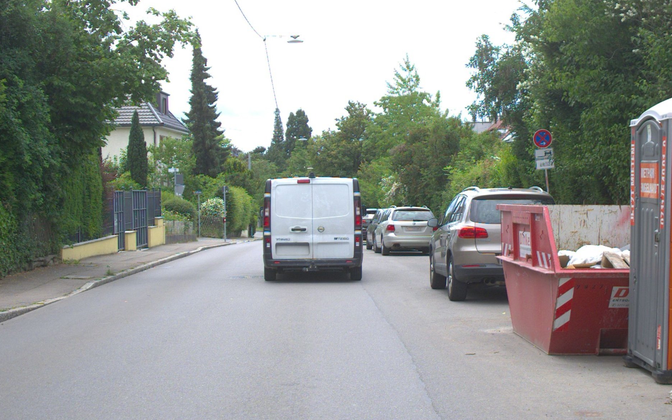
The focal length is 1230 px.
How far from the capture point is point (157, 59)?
27.2m

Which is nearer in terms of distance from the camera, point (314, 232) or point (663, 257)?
point (663, 257)

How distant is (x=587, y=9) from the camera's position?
2132 cm

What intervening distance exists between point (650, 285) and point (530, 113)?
22.6 metres

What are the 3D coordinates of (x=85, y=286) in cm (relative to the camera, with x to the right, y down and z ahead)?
(-461, 140, 2269)

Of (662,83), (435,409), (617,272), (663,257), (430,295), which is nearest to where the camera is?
(435,409)

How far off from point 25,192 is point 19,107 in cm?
171

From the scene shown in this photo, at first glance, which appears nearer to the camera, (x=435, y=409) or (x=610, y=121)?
(x=435, y=409)

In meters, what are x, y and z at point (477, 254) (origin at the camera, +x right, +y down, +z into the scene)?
(2.01, 0.63, 17.48)

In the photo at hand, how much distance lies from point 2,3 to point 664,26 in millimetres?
12204

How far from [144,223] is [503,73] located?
1591 cm

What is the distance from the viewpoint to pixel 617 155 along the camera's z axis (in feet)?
73.9

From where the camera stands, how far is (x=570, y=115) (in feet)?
88.3

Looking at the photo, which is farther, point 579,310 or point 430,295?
point 430,295

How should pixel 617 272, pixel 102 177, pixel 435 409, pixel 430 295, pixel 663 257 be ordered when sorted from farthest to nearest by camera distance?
1. pixel 102 177
2. pixel 430 295
3. pixel 617 272
4. pixel 663 257
5. pixel 435 409

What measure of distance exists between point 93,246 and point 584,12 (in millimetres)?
15895

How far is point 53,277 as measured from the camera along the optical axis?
24.4 meters

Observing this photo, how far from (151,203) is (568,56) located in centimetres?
2283

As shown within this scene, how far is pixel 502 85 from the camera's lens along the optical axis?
104 feet

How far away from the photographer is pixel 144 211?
1678 inches

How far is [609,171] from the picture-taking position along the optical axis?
78.0 feet

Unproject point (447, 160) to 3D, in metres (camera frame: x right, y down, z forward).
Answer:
(5.04, -2.21, 56.05)

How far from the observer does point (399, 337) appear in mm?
13385
